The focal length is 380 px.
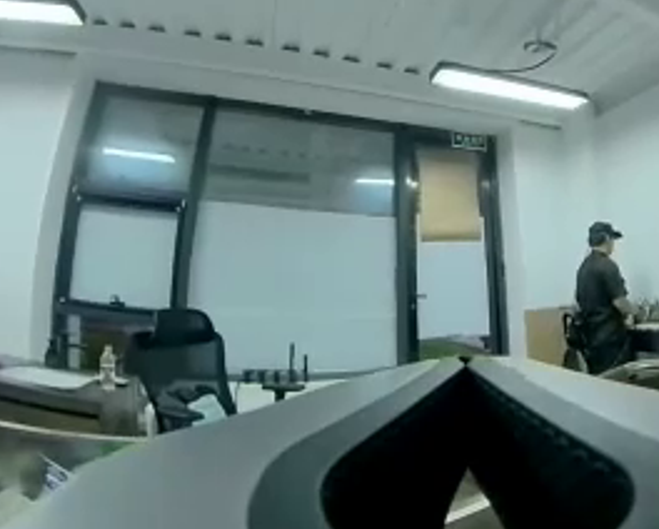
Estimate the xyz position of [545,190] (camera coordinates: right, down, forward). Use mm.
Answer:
(2093, -674, 3242)

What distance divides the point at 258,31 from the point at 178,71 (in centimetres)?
73.3

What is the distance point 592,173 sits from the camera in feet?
9.935

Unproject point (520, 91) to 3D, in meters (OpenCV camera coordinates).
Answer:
(1.292, -1.211, 2.207)

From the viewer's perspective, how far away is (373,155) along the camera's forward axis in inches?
131.03

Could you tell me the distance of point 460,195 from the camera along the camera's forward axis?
11.211 feet

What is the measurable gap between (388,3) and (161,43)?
1.795 meters

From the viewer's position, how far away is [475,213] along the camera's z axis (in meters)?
3.428

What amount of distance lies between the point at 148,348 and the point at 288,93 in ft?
7.160

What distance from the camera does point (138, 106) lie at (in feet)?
10.218

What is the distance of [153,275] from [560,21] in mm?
3609

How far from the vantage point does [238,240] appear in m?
3.163

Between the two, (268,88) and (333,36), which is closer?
(333,36)

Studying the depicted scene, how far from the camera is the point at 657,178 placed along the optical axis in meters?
2.281

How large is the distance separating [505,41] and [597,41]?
2.508ft

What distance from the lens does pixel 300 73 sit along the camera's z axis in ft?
9.314

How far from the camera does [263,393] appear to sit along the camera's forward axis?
287.6cm

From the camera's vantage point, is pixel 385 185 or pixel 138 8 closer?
pixel 138 8

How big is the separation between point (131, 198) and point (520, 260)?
3349 mm

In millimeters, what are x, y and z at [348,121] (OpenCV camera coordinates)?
(121, -1288, 3321)
